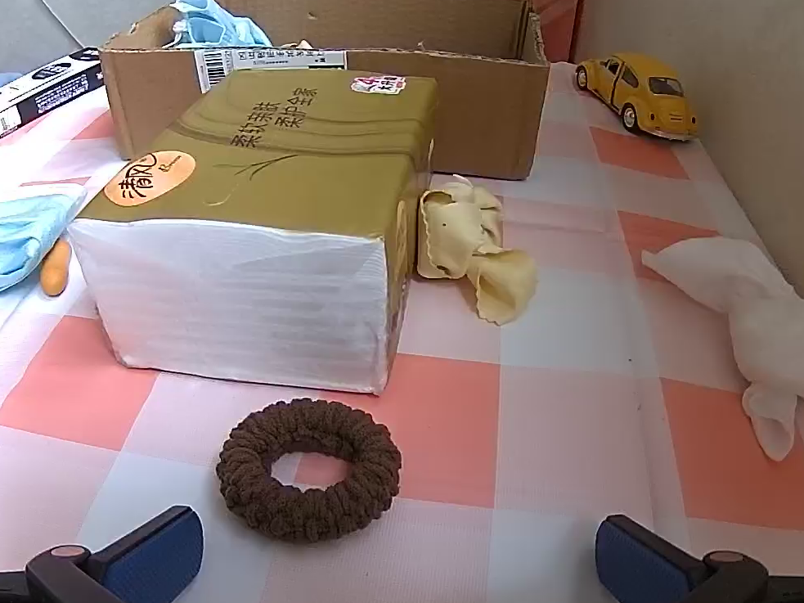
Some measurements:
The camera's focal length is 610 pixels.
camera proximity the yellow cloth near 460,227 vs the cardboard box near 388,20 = yellow cloth
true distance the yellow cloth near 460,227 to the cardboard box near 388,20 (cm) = 22.5
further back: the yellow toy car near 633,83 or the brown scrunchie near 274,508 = yellow toy car
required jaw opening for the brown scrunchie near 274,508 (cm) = 4.8
